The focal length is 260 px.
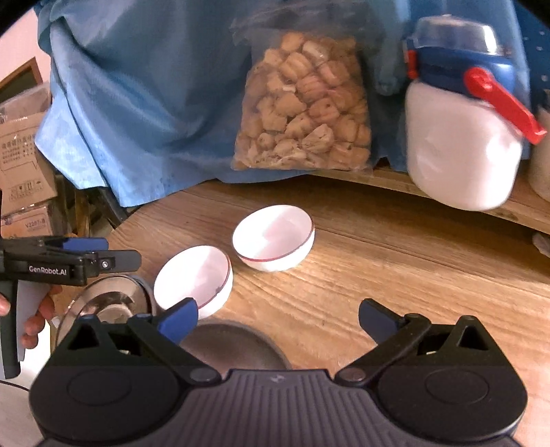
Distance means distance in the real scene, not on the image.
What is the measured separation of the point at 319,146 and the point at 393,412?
0.738ft

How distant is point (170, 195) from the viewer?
47.5 cm

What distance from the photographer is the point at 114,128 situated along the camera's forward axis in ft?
1.219

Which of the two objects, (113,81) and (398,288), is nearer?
(398,288)

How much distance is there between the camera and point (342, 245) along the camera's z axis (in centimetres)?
27.8

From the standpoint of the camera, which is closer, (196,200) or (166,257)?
(166,257)

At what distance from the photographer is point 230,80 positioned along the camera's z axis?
34.0 centimetres

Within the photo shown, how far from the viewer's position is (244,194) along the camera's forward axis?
404 mm

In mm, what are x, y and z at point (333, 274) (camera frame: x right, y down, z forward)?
(56, 36, 252)

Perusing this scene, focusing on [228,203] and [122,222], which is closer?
[228,203]

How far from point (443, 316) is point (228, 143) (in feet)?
1.282

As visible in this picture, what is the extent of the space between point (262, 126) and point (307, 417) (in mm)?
262

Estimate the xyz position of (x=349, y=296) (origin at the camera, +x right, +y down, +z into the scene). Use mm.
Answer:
(67, 54, 229)

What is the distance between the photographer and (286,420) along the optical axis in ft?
0.128

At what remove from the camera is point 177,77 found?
0.323 meters

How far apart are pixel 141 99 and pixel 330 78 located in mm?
351

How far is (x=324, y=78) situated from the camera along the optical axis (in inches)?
8.03
